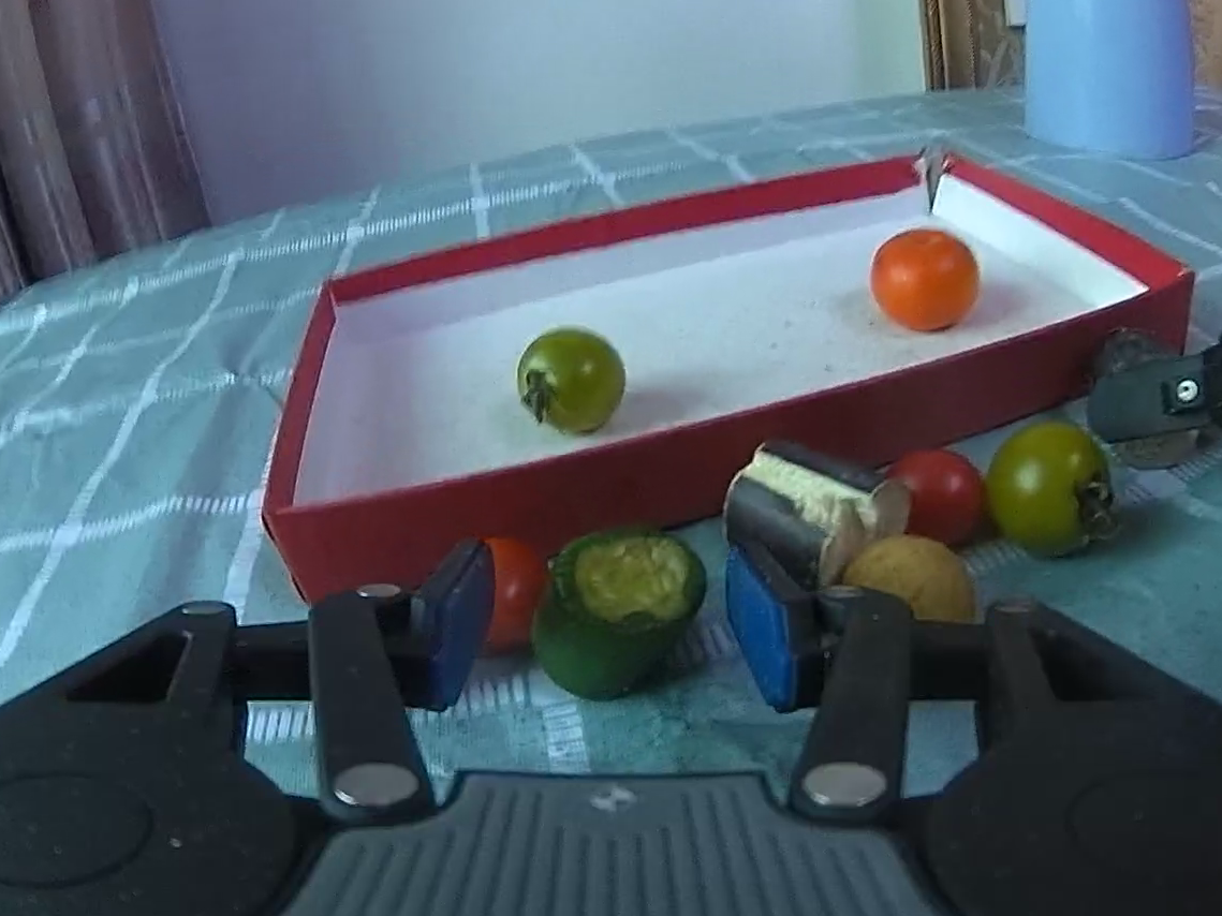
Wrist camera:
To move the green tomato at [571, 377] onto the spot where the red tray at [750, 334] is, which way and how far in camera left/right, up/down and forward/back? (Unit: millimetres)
67 to the right, 16 up and 59 forward
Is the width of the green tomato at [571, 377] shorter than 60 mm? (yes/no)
Yes.
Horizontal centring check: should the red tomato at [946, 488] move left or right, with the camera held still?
left
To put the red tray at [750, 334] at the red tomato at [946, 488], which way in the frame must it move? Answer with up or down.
down
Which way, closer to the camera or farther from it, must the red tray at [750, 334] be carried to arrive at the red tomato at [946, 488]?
closer
